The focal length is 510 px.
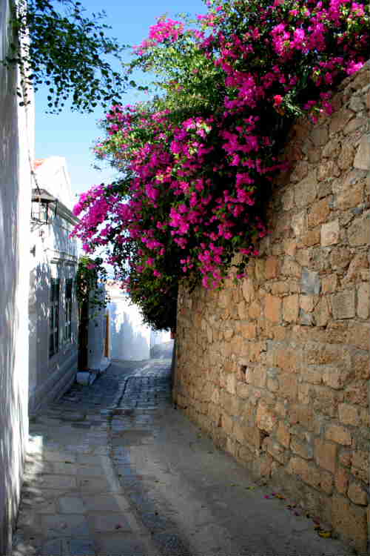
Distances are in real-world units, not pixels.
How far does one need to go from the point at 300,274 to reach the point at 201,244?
1226 mm

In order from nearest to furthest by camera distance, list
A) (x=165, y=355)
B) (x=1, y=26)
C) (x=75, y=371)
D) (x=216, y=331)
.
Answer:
(x=1, y=26) → (x=216, y=331) → (x=75, y=371) → (x=165, y=355)

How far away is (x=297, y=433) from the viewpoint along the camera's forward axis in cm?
411

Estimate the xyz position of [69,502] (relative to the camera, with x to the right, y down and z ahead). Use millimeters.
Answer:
(-971, 1889, 4281)

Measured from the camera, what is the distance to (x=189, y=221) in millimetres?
4922

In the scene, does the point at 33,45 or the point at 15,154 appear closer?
the point at 33,45

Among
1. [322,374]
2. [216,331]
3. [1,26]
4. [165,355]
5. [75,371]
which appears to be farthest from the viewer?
[165,355]

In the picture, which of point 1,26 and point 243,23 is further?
point 243,23

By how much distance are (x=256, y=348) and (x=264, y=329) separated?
28 cm

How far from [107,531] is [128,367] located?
45.1 feet

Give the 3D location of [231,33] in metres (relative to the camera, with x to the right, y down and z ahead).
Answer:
(0.44, -2.32, 4.83)

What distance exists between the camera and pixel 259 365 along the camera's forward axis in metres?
4.92

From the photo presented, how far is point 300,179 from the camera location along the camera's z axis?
4.24 m

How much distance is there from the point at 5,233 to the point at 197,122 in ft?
7.10

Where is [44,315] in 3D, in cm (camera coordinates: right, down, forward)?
(-238, 63, 860)

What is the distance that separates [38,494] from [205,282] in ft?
8.68

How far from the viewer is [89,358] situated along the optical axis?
1446 cm

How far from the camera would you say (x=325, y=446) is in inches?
145

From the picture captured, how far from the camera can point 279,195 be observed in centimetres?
458

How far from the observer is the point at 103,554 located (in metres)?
3.42

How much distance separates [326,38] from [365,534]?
3.61 metres

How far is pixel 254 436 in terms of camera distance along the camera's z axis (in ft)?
16.3

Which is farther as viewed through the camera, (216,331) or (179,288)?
(179,288)
